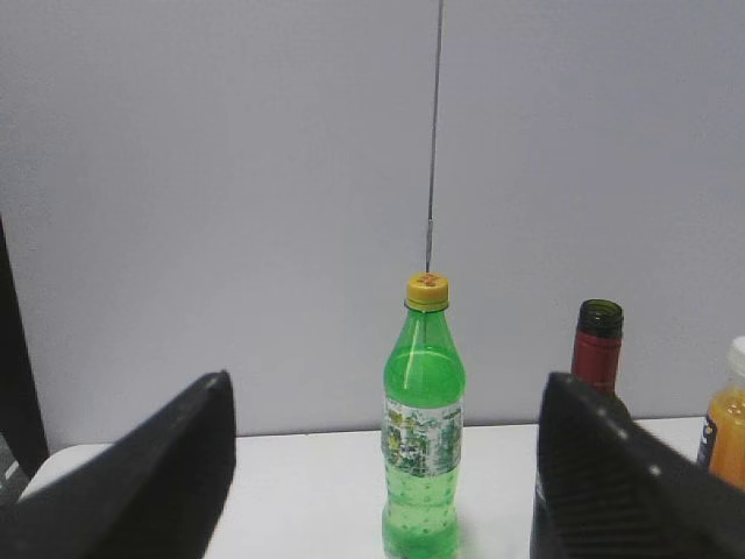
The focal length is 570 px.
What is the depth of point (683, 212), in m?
0.568
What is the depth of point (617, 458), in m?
0.086
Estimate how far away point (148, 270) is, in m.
0.559
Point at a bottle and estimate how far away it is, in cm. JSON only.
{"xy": [425, 375], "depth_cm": 41.1}
